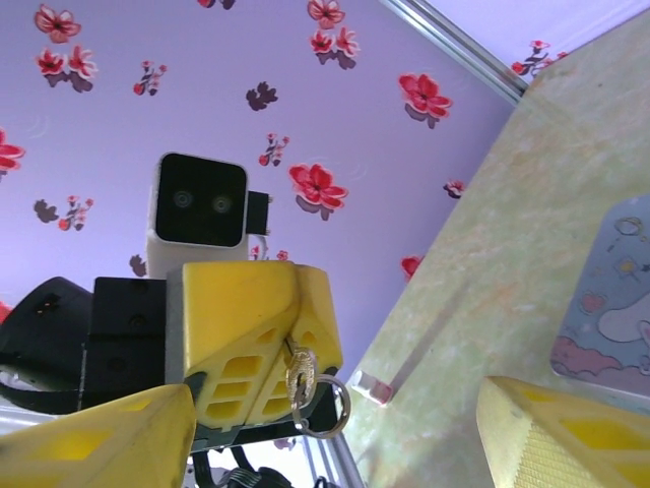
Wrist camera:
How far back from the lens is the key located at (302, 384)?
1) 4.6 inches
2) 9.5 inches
1) 4.6 inches
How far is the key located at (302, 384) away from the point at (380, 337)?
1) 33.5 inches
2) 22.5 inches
2) 22.5 inches
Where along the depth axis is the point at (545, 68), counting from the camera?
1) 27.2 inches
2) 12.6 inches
1) 27.2 inches
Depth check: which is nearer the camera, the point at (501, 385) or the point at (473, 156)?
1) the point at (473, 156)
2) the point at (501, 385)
2) the point at (501, 385)
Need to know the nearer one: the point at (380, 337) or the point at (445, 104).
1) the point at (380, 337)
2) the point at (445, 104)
1) the point at (380, 337)
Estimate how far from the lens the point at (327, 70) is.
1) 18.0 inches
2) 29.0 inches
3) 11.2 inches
2) 29.0 inches
